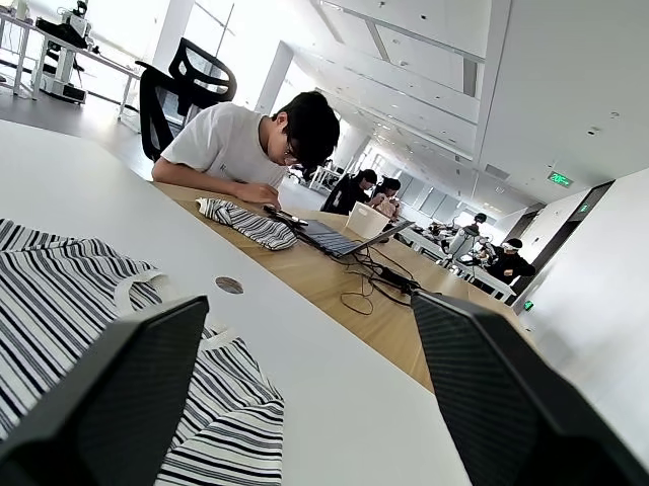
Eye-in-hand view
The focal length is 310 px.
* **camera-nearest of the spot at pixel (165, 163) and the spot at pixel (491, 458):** spot at pixel (491, 458)
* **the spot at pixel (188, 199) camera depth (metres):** 0.722
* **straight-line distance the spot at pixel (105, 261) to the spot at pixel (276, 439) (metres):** 0.283
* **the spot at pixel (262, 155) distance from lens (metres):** 0.965
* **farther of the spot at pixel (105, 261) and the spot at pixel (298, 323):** spot at pixel (298, 323)
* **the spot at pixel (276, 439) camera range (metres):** 0.271
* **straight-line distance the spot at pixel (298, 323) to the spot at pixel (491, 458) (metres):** 0.399
